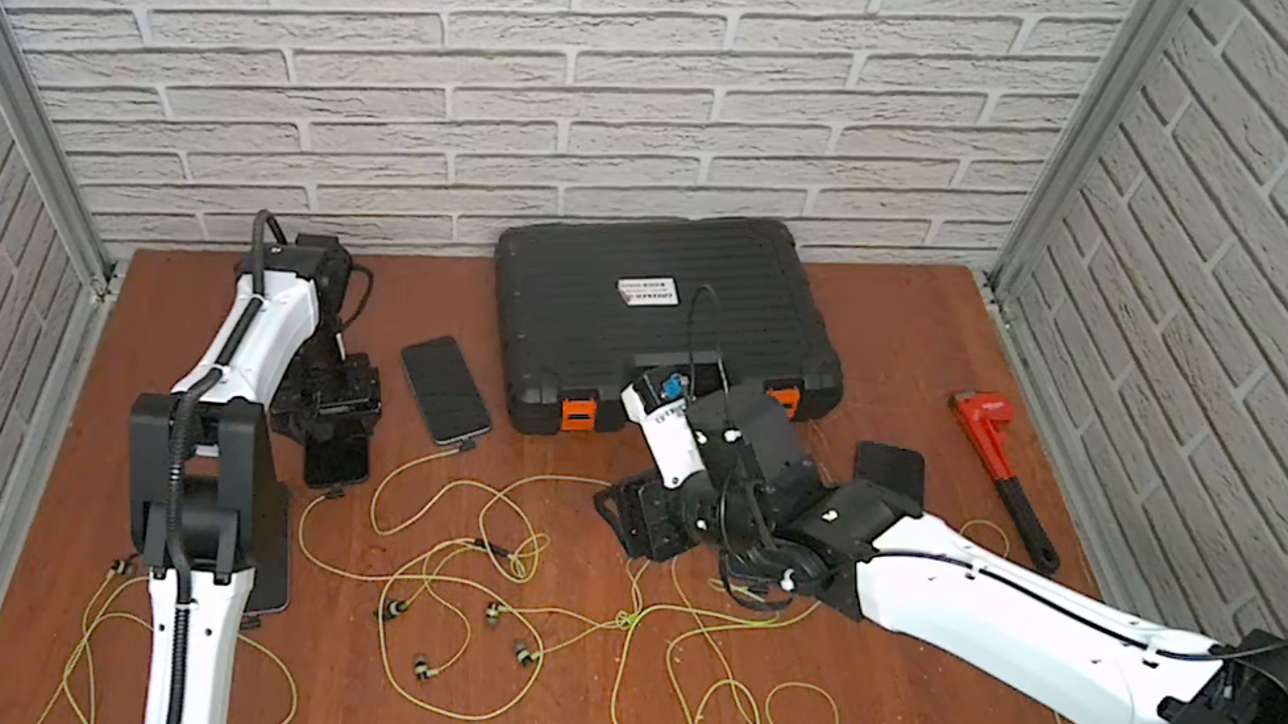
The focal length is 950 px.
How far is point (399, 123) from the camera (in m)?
1.108
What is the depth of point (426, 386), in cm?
110.9
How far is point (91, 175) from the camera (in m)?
1.159
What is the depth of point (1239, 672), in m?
0.454
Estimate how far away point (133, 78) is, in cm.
105.8
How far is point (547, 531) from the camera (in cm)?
99.9
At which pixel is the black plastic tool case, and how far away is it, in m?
(735, 302), 1.110 m
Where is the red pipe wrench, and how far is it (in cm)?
(985, 413), 107.7 cm
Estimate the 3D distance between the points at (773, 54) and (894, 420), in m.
0.432
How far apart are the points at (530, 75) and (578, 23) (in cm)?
8.1
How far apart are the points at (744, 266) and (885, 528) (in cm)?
61.1
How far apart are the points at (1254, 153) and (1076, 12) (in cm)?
23.9
